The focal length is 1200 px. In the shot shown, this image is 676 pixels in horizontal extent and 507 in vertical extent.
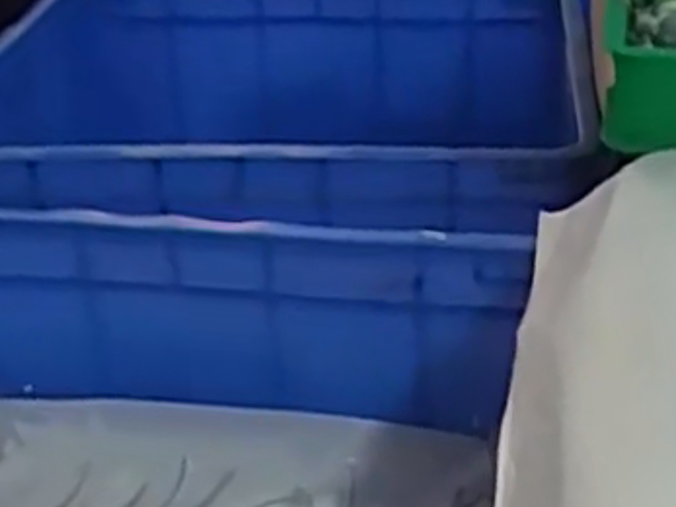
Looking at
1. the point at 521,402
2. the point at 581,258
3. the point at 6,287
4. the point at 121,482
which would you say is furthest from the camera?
the point at 6,287

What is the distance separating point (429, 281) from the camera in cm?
82.3

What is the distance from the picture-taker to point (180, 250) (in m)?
0.849

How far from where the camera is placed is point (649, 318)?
0.661 metres

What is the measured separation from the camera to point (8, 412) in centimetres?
89.0

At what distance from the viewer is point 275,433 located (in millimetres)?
863

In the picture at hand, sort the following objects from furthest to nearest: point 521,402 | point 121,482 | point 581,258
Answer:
point 121,482 → point 581,258 → point 521,402

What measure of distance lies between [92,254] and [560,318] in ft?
1.152

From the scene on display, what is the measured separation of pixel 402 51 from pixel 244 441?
25.87 inches

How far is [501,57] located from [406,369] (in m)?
0.603

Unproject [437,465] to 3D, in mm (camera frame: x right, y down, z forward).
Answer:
(70, 148, 842)

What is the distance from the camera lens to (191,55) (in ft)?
4.561

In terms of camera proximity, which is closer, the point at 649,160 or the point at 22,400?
the point at 649,160

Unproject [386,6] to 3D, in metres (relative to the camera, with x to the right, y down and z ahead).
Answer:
(0.055, -0.277, 1.346)

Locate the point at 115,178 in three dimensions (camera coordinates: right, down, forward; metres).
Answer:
(-0.184, -0.062, 1.006)

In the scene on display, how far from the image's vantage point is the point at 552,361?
66.5 cm

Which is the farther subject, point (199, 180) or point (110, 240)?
point (199, 180)

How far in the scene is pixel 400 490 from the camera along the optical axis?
82.8 cm

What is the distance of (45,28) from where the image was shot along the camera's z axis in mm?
1391

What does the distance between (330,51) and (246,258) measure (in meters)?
0.619

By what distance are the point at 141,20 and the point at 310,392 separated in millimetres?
639

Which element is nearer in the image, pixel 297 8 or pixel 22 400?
pixel 22 400

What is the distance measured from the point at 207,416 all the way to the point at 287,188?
0.219 metres
